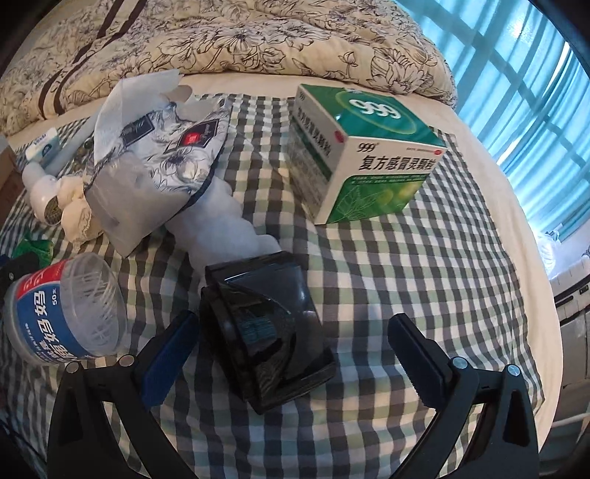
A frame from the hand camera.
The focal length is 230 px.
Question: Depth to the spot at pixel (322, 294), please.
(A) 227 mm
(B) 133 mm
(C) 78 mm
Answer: B

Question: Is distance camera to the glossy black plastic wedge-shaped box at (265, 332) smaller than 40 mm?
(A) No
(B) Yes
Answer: A

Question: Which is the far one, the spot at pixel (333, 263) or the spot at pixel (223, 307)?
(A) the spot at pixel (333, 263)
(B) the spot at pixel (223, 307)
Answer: A

